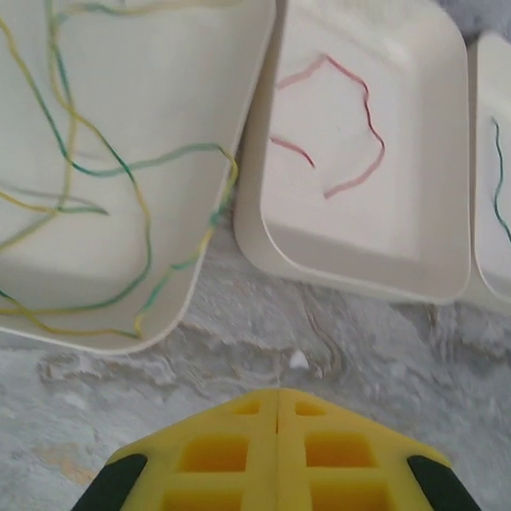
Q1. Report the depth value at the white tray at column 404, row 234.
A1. 50.5 centimetres

